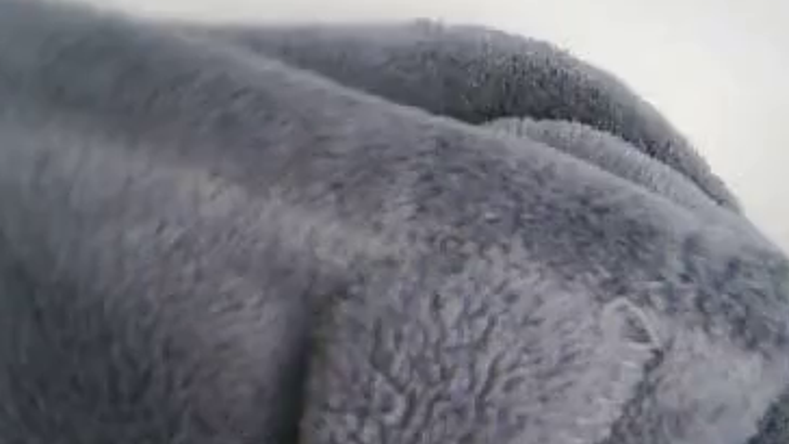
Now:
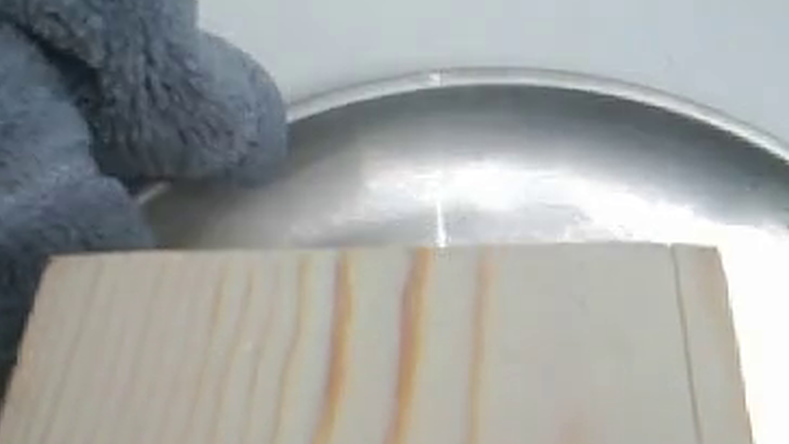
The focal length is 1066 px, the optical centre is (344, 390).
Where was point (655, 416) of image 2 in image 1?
out of view
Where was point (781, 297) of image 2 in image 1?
out of view
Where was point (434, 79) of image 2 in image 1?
out of view
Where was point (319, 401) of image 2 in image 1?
out of view
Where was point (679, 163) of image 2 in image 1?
out of view
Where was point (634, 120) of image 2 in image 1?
out of view
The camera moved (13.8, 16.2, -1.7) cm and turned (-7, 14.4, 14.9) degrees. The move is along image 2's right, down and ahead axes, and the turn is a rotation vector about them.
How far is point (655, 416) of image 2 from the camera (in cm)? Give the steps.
In image 1: out of view, so can't triangulate
Estimated depth ≈ 9.4 cm
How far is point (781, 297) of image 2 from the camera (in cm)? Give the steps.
In image 1: out of view, so can't triangulate
Estimated depth ≈ 24.4 cm
